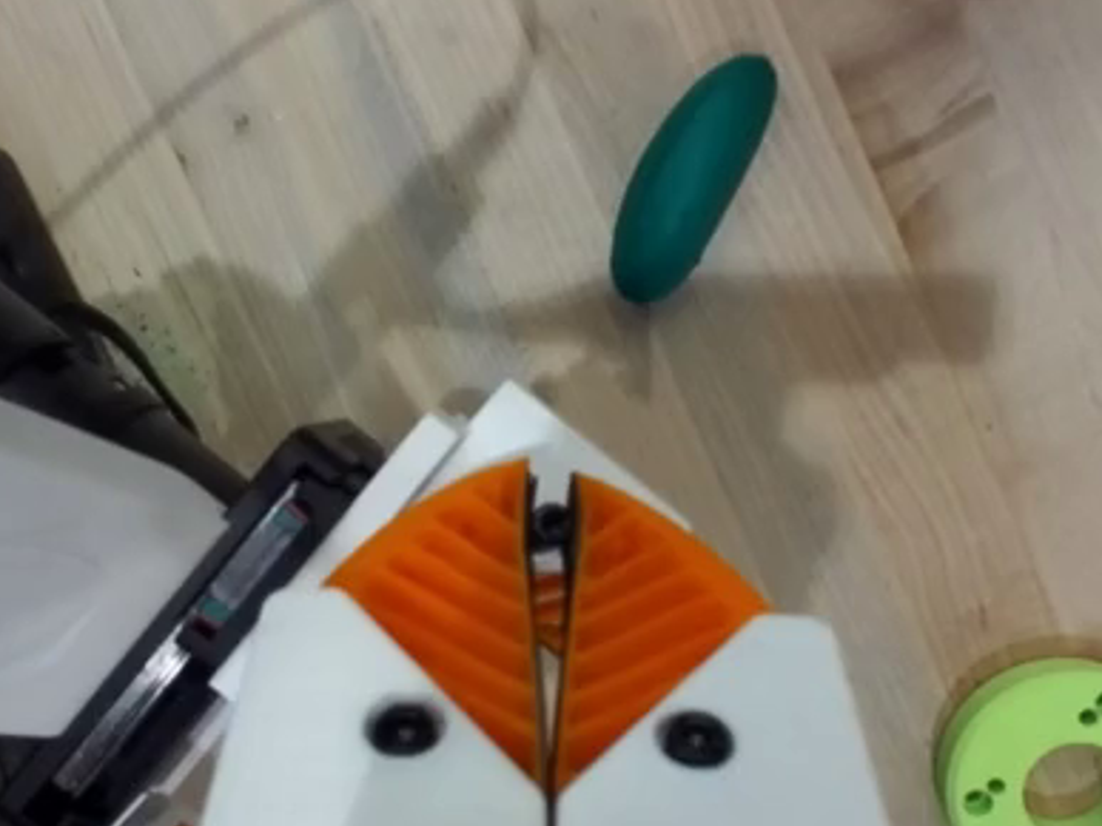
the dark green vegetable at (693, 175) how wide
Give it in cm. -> My estimate is 3.3 cm.
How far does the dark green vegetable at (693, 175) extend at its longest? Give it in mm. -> Around 90 mm long.
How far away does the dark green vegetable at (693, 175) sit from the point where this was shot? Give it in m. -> That's 0.336 m.
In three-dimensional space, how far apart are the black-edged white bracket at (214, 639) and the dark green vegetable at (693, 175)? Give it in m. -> About 0.213 m.
